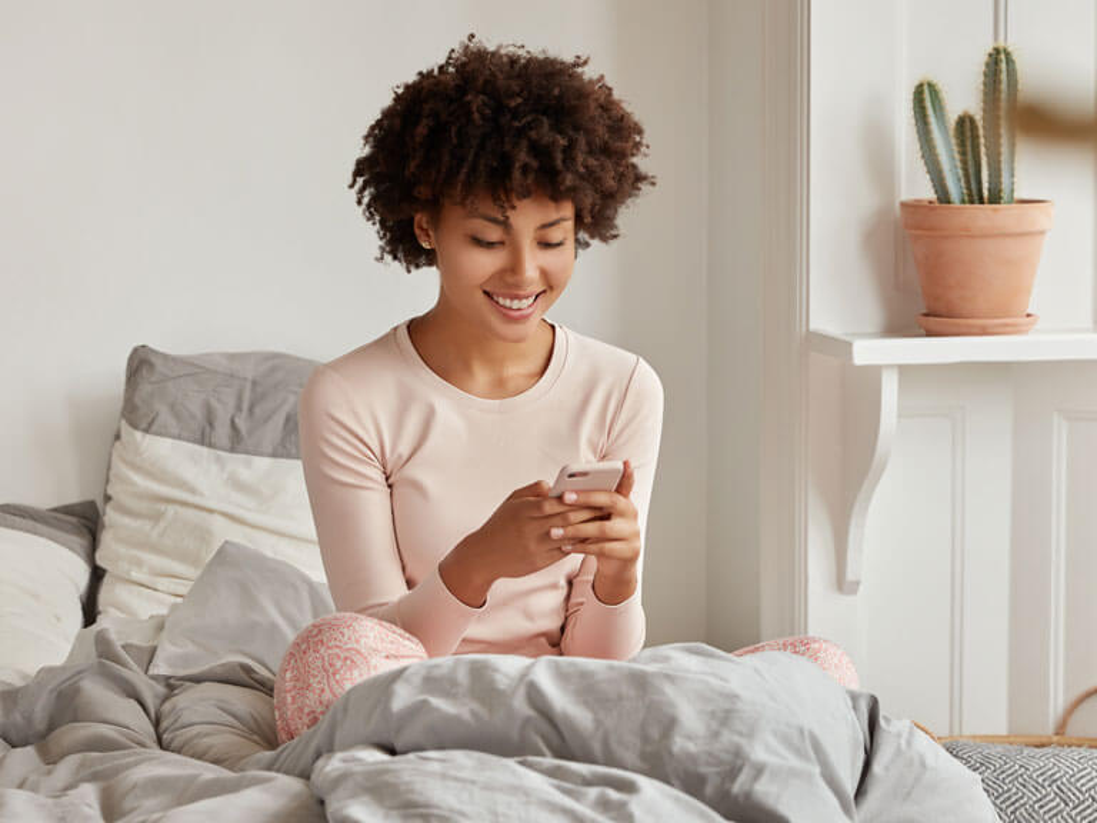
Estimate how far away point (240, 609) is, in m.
3.14
